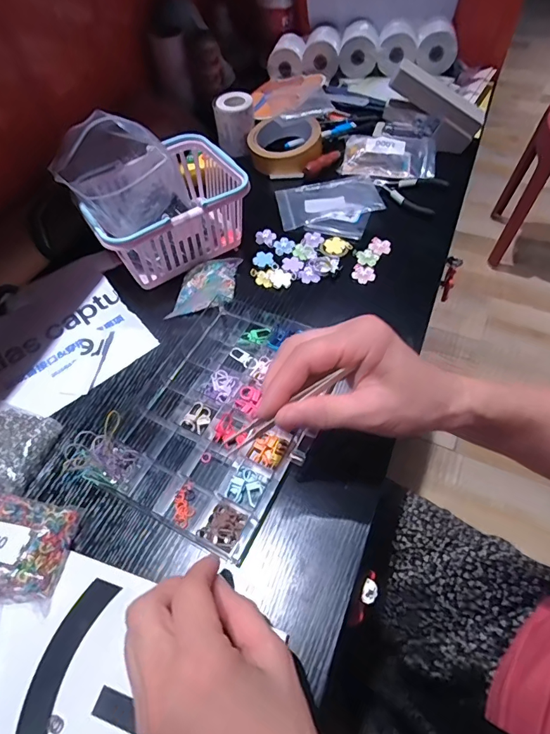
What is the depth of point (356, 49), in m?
0.61
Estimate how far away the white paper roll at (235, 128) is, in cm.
57.4
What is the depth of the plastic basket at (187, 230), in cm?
46.2
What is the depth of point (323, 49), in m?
0.63
